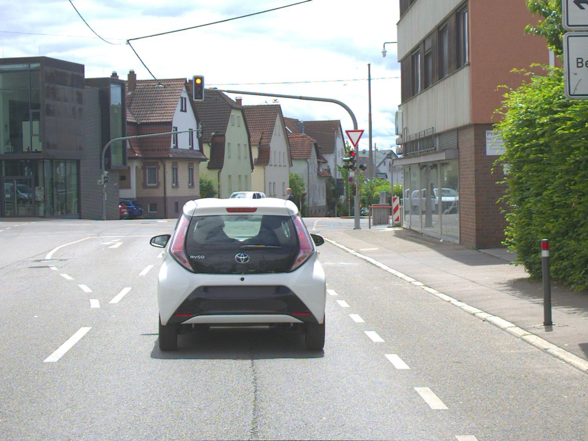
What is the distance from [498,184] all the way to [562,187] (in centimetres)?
1226

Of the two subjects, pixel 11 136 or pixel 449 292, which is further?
pixel 11 136

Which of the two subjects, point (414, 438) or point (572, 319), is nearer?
point (414, 438)

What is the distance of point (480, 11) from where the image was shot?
30.0 m

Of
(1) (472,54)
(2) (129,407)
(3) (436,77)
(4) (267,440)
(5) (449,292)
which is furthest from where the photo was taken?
(3) (436,77)

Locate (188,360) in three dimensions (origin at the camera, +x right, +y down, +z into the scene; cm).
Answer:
(-96, 127, 1151)

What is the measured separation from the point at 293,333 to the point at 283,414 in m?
3.16

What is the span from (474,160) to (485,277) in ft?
34.4

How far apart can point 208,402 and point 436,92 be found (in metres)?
30.1

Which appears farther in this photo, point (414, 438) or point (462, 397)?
point (462, 397)

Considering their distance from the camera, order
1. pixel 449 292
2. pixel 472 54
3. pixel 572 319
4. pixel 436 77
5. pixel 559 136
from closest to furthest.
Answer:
1. pixel 572 319
2. pixel 559 136
3. pixel 449 292
4. pixel 472 54
5. pixel 436 77

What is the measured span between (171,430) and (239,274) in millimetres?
3375

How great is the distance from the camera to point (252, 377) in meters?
10.4

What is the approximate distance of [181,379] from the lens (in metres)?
10.5

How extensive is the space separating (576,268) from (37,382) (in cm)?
991

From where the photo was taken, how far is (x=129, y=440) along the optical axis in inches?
307

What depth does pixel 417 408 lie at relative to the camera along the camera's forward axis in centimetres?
892

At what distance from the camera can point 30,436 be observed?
26.2 feet

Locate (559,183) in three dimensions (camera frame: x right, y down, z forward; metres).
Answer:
(3.85, -0.53, 18.24)

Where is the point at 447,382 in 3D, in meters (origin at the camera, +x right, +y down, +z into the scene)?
(1.24, 1.30, 10.18)

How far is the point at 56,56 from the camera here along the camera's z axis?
76.4 m

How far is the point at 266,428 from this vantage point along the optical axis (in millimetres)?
8191

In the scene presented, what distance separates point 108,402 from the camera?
30.1 ft
